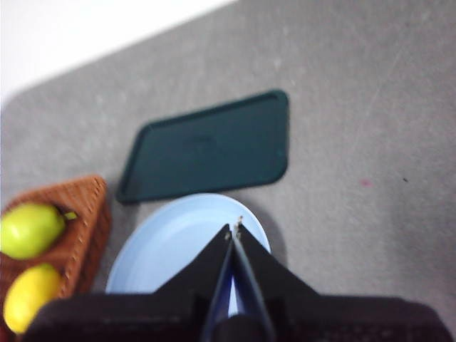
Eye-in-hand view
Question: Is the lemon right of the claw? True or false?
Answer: False.

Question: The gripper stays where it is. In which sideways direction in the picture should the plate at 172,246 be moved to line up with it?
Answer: right

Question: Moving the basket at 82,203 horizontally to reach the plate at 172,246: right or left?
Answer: right

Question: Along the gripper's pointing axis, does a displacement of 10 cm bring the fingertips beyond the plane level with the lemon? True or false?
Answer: False.

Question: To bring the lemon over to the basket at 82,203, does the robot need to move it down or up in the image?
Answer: up

